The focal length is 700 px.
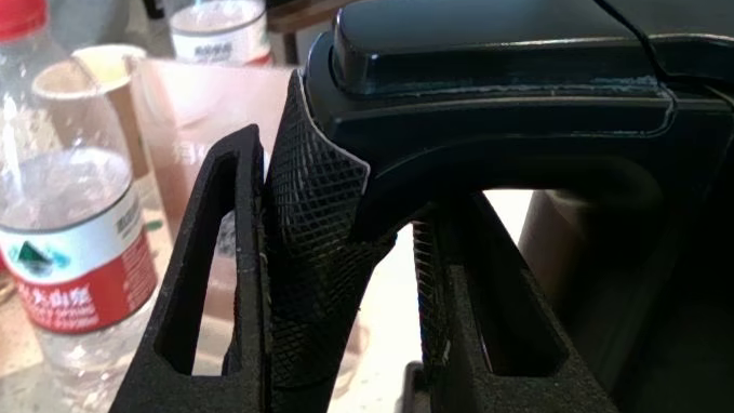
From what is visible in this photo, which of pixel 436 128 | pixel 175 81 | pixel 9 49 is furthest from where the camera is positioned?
pixel 175 81

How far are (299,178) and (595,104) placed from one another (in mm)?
44

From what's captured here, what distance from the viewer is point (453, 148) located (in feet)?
0.340

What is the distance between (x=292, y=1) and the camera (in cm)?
103.0

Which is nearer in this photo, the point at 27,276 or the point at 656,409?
the point at 656,409

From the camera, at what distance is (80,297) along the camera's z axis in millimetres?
286

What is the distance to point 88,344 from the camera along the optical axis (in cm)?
30.1

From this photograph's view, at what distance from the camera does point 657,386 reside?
12.4 centimetres

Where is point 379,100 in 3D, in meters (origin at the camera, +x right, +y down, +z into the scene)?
(0.001, -0.016, 0.103)

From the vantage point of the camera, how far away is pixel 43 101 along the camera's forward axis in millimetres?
253

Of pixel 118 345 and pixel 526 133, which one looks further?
pixel 118 345

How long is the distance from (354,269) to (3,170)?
0.193m

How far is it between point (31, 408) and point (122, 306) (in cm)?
9.3

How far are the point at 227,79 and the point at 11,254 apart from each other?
116 millimetres

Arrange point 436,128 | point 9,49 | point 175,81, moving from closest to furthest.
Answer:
point 436,128
point 9,49
point 175,81

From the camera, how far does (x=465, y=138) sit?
0.103 meters

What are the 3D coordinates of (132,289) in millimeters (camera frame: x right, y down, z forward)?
(-105, 37, 302)

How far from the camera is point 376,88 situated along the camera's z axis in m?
0.104

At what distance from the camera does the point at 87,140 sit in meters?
0.267

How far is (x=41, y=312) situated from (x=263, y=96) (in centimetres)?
13.6

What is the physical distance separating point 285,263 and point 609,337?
0.184 ft

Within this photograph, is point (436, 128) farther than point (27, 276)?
No

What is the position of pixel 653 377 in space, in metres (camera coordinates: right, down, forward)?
(0.047, 0.029, 0.124)
